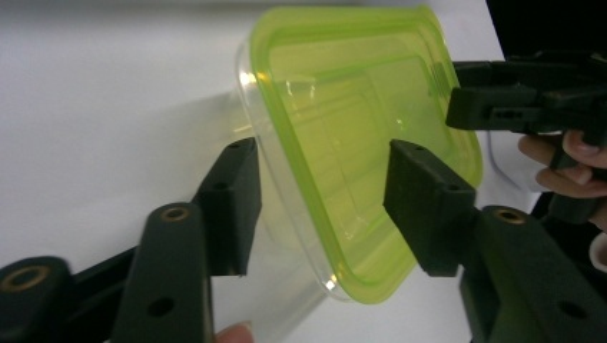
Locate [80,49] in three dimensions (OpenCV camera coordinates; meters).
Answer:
(-0.078, -0.043, 0.108)

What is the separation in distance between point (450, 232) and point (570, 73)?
7.12 inches

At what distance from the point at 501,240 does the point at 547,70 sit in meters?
0.19

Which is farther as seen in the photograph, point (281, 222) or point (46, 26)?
point (281, 222)

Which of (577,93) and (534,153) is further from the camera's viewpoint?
(534,153)

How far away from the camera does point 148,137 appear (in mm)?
117

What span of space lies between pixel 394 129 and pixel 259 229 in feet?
0.35

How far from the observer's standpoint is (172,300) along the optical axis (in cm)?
5.1

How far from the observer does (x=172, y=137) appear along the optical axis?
0.405ft

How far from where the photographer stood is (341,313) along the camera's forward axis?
16.5cm

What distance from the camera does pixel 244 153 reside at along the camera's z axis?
0.308ft

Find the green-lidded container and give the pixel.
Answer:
(358, 143)

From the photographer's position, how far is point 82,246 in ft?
0.32

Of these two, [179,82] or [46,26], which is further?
[179,82]

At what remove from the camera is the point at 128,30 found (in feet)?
0.39

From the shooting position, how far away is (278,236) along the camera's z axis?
14.7 cm

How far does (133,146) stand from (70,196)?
26 mm

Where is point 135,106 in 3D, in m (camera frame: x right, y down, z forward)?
(-0.063, -0.025, 0.116)
